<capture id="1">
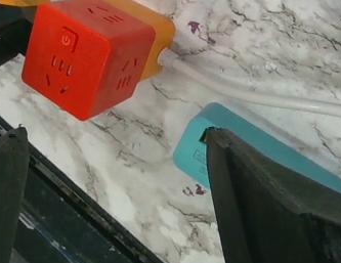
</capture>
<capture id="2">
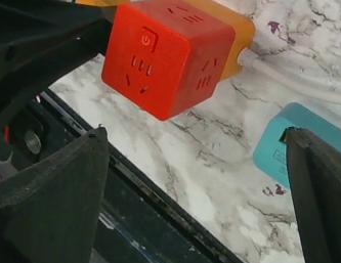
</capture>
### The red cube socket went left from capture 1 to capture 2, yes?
No

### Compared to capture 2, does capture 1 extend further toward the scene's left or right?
Right

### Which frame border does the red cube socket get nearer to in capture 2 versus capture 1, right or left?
Right

